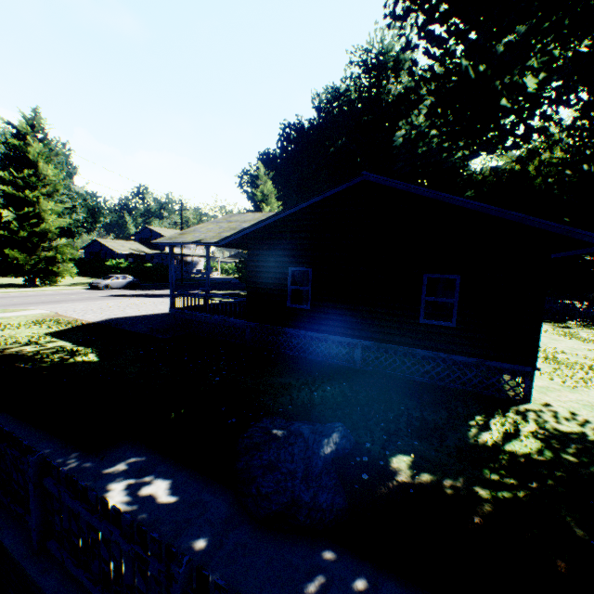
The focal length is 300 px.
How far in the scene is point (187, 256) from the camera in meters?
58.8

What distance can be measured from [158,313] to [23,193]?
2460 centimetres

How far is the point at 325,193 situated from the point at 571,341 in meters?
17.1

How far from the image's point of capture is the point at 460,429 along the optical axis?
6.99 m

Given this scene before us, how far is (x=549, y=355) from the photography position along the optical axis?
1377 cm

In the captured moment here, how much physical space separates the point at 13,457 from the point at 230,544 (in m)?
3.47

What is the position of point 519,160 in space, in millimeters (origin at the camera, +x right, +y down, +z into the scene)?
(30779, -18956, 41125)

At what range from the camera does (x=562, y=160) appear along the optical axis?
135ft

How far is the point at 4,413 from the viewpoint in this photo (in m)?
8.66

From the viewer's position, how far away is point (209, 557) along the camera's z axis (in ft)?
15.5

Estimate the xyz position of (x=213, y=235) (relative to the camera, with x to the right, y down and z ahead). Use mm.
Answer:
(-3972, -2952, 14203)

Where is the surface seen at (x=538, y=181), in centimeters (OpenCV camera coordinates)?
(3009, -1438, 3697)

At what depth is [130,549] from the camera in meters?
2.68

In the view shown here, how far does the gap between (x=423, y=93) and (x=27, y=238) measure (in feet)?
174

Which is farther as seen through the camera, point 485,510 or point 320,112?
point 320,112

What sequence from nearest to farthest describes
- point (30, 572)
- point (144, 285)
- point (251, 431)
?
point (30, 572) < point (251, 431) < point (144, 285)

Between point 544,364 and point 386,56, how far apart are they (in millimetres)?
50887

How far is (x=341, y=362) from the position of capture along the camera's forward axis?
1119 cm

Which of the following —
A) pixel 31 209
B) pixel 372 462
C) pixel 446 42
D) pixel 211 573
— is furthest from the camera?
pixel 31 209

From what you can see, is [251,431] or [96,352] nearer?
[251,431]

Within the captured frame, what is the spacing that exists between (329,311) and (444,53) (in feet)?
26.3

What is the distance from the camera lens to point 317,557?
4.79m

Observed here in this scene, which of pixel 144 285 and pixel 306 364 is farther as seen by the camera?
pixel 144 285
